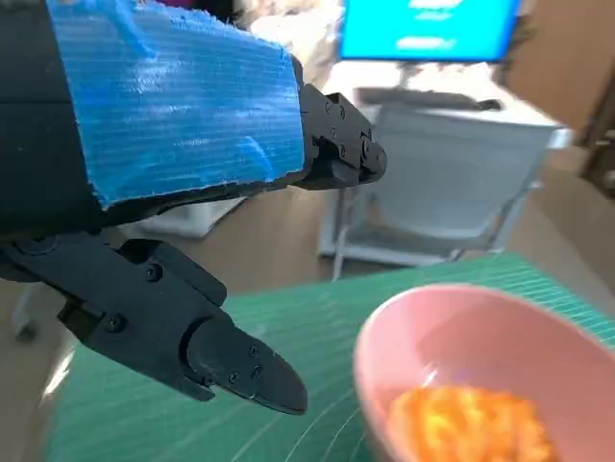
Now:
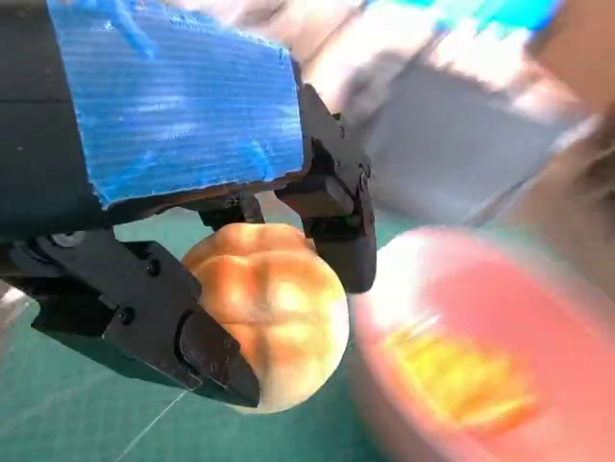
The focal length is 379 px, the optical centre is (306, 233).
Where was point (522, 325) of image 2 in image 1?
[521, 361]
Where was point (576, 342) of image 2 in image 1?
[574, 372]
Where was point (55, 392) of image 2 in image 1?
out of view
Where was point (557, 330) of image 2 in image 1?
[555, 362]
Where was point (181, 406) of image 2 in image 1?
out of view
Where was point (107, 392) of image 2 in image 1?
out of view
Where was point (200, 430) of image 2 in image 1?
out of view
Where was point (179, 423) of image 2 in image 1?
out of view
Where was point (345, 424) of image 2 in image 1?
out of view
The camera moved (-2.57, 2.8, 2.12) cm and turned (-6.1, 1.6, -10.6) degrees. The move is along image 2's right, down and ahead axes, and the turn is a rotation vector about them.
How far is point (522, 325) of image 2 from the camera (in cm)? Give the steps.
Same point in image 1: (521, 361)
Lens distortion: small
With the camera's turn undone = (521, 361) rotated by (6.1, -1.6, 10.6) degrees = (478, 350)
Disparity in x = 478 - 522 = -44 px
Pixels from centre = 478 - 306 = 172 px
Depth = (focal length * move right - pixels from centre * move ahead) / disparity = (379 * (-2.57) - 172 * 2.12) / (-44) = (-974.03 - 364.64) / (-44) = -1338.67 / (-44) = 30.4 cm
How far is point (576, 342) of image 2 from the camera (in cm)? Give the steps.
Same point in image 1: (574, 372)
Lens distortion: small
With the camera's turn undone = (574, 372) rotated by (6.1, -1.6, 10.6) degrees = (524, 369)
Disparity in x = 524 - 576 = -52 px
Pixels from centre = 524 - 306 = 218 px
Depth = (focal length * move right - pixels from centre * move ahead) / disparity = (379 * (-2.57) - 218 * 2.12) / (-52) = (-974.03 - 462.16) / (-52) = -1436.19 / (-52) = 27.6 cm
